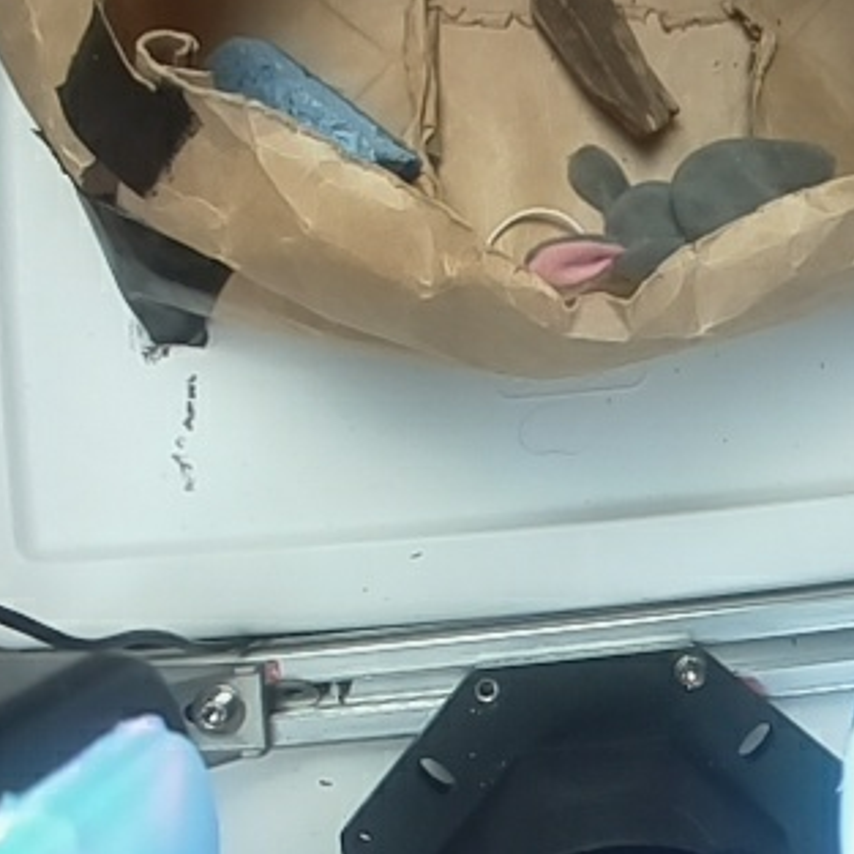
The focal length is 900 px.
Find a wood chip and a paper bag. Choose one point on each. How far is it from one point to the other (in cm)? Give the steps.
Wood chip: pixel (607, 50), depth: about 28.0 cm
Paper bag: pixel (350, 246), depth: about 16.5 cm
Gap across the image: about 10.2 cm
Depth gap = 28.0 - 16.5 = 11.5 cm
Total distance = sqrt(gap across the image^2 + depth gap^2) = sqrt(10.2^2 + 11.5^2) = 15.4 cm
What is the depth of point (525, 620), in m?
0.281
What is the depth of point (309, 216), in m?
0.164
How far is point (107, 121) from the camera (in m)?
0.172
